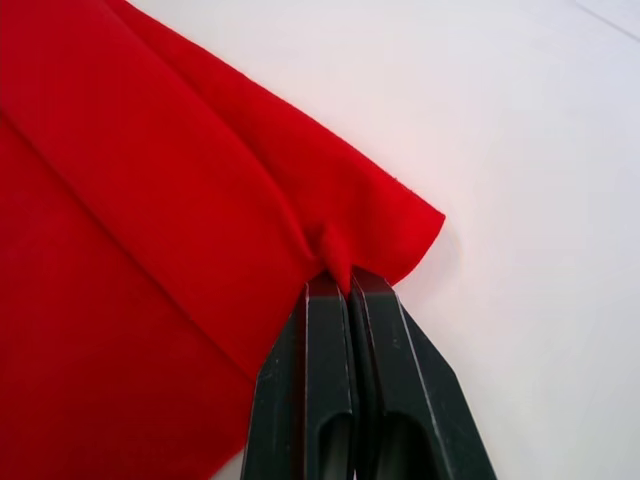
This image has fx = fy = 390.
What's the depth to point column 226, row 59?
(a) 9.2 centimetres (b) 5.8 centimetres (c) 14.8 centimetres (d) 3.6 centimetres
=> c
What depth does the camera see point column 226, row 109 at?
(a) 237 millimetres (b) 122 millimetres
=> b
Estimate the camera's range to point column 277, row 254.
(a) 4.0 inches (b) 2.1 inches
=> a
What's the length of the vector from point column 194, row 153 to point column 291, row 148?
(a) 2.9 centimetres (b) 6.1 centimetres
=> a
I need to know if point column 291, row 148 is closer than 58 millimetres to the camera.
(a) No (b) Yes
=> a
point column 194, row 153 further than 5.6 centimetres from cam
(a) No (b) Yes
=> b
